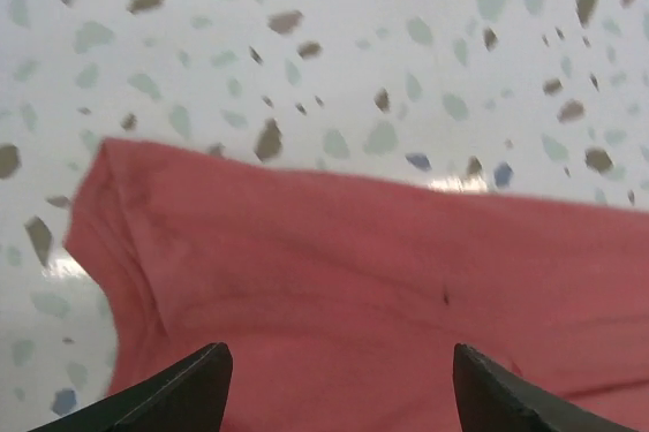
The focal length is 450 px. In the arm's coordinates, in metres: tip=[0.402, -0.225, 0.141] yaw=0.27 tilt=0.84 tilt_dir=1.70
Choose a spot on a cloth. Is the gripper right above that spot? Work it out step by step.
Cloth: at (340, 286)
Going straight down, the gripper lands at: (316, 317)
Error right in the picture ≈ 0.015 m
Error up in the picture ≈ 0.019 m
Picture right, in the arm's axes = (cos(yaw), sin(yaw)) = (cos(0.27), sin(0.27)) = (0.964, 0.267)
Picture up, in the arm's axes = (-sin(yaw), cos(yaw)) = (-0.267, 0.964)
Move = error right × picture right + error up × picture up = 0.015 × (0.964, 0.267) + 0.019 × (-0.267, 0.964) = (0.009, 0.022) m
New position = tip + move = (0.402, -0.225) + (0.009, 0.022) = (0.411, -0.203) m
Length of the move = √(0.009² + 0.022²) = 0.024 m
Lined up (within 0.02 m)? 0.024 ≥ 0.02, so no
